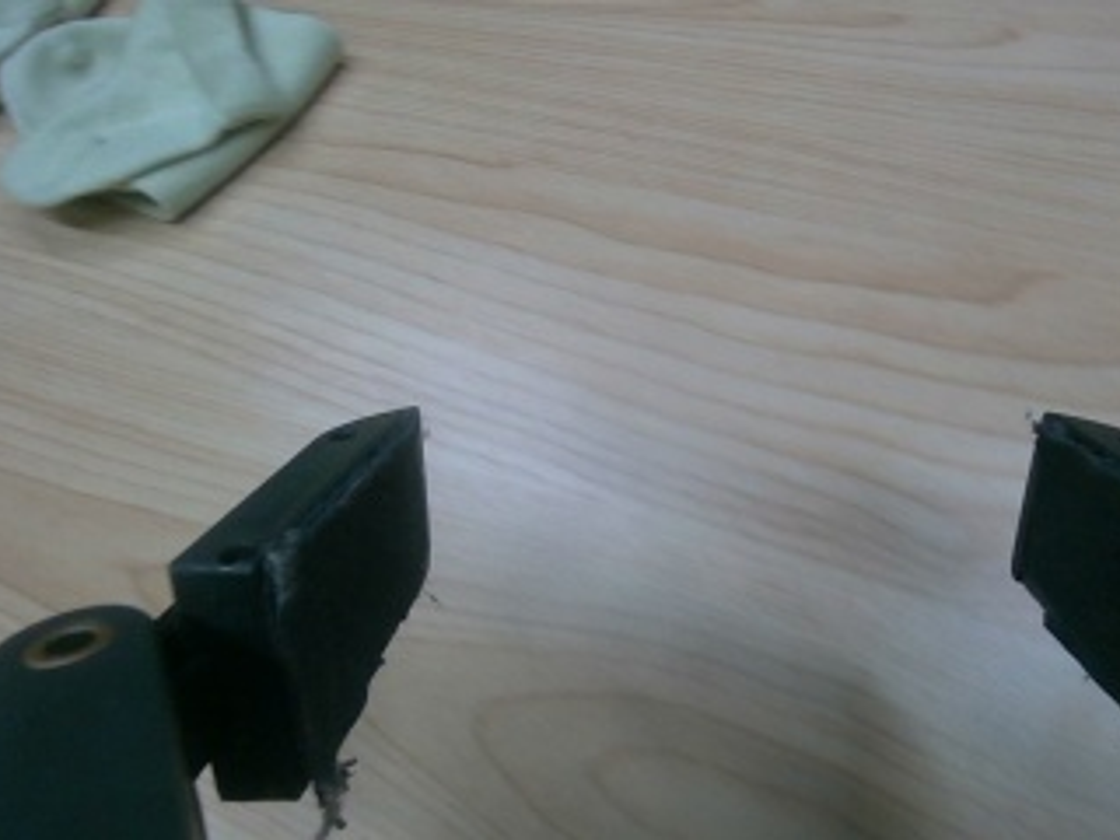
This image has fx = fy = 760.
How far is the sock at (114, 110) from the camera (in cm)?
21.5
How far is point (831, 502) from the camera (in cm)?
14.4
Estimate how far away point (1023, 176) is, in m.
0.189
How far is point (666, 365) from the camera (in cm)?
16.4
